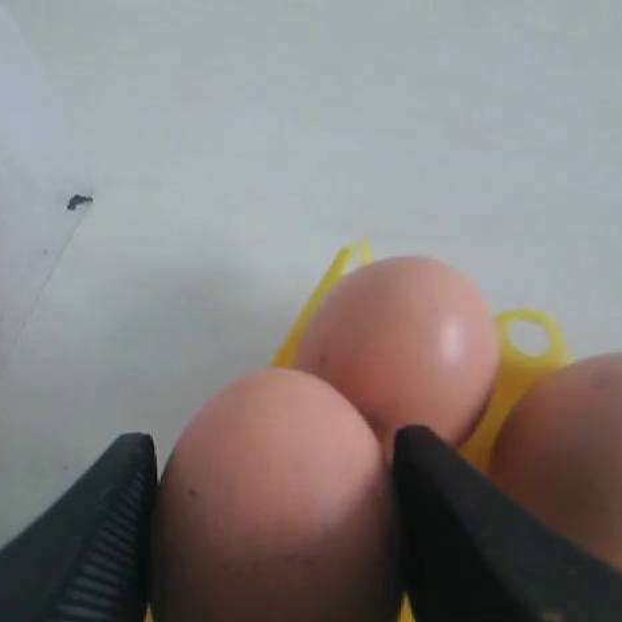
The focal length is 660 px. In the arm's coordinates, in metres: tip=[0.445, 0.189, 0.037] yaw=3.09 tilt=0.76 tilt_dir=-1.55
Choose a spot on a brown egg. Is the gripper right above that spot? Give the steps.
Brown egg: pixel (275, 516)
Where the gripper would land: (272, 480)
Error right in the image ≈ 0.001 m
Error up in the image ≈ -0.009 m
Image right, in the arm's axes = (cos(yaw), sin(yaw)) = (cos(3.09), sin(3.09)) = (-0.999, 0.052)
Image up, in the arm's axes = (-sin(yaw), cos(yaw)) = (-0.052, -0.999)
Move = error right · image right + error up · image up = 0.001 · (-0.999, 0.052) + (-0.009) · (-0.052, -0.999) = (-0.001, 0.009) m
Target = tip + move = (0.445, 0.189) + (-0.001, 0.009) = (0.444, 0.198) m
Length of the move = √((-0.001)² + 0.009²) = 0.009 m
Lined up (within 0.02 m)? 0.009 < 0.02, so yes
